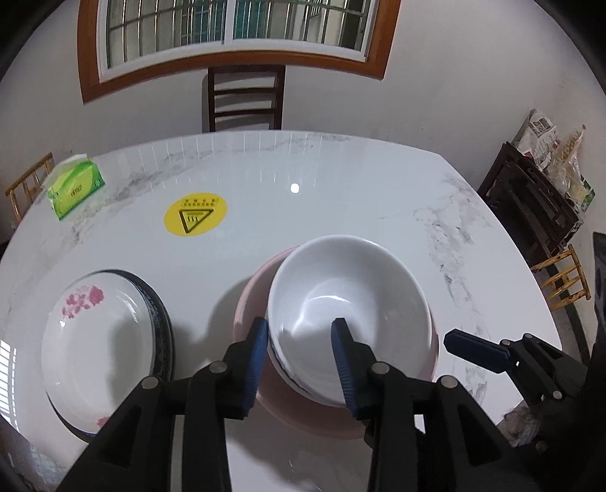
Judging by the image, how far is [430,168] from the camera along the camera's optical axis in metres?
0.532

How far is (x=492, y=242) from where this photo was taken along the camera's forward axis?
0.376 metres

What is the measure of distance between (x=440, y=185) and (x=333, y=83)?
0.816 meters

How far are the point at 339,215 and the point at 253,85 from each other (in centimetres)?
91.8

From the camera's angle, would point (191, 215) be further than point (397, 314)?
Yes

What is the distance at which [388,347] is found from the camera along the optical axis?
163 mm

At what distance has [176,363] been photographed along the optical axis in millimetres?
191

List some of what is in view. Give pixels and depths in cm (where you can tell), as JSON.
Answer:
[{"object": "dark chair", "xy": [246, 98], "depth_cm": 87.2}, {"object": "flowered plate", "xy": [95, 341]}, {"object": "yellow heat sticker", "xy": [195, 216], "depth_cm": 31.4}, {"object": "pink dish", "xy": [303, 413], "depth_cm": 11.6}, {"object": "dark shelf", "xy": [530, 204]}, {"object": "green tissue box", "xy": [74, 189]}]

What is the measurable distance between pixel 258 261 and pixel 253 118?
994 millimetres

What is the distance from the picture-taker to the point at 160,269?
9.96 inches

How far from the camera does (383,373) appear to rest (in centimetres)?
7.2

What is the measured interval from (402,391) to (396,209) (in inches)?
14.65

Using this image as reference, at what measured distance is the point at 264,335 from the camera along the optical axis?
0.355 feet

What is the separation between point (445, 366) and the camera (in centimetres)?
21.3

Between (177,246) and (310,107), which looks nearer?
(177,246)

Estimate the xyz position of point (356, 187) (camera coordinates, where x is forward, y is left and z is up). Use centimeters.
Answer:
(40.3, -10.8, 13.6)

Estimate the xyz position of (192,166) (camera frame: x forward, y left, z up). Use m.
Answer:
(0.399, 0.210, 0.188)

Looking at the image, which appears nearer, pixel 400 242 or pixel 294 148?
pixel 400 242
